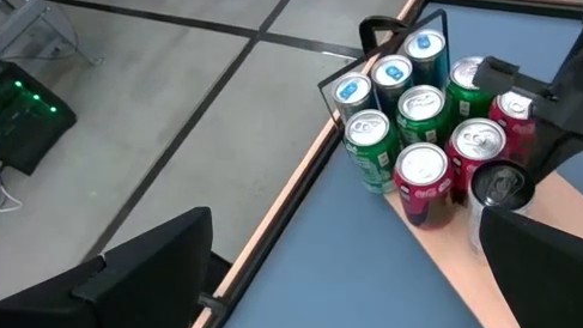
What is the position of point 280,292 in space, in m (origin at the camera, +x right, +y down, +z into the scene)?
(-0.015, 0.189, 0.577)

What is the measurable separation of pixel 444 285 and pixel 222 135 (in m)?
1.472

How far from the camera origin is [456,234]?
19.29 inches

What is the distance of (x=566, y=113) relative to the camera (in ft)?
0.985

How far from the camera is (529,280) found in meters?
0.084

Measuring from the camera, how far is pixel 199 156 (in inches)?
72.23

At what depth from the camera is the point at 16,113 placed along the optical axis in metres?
2.152

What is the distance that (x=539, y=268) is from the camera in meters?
0.081

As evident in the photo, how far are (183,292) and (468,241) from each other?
462 millimetres

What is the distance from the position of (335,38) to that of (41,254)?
5.826ft

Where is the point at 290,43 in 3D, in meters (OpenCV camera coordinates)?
(-0.005, -0.634, 2.032)

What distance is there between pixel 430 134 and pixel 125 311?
440 mm

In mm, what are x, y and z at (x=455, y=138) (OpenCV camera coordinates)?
(185, -29, 427)

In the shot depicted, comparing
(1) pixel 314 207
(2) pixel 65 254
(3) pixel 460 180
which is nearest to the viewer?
(3) pixel 460 180

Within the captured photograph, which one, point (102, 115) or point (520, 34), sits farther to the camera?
point (102, 115)

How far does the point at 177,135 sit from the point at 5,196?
3.902 ft

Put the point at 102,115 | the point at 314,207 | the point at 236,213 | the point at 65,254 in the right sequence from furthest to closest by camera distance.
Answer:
the point at 102,115 → the point at 65,254 → the point at 236,213 → the point at 314,207

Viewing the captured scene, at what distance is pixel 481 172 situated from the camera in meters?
0.359

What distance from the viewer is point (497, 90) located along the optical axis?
347 mm

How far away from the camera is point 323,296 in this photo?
0.550 metres

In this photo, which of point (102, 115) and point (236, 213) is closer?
point (236, 213)

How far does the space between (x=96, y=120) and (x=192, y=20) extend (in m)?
0.848

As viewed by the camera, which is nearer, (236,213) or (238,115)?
(236,213)
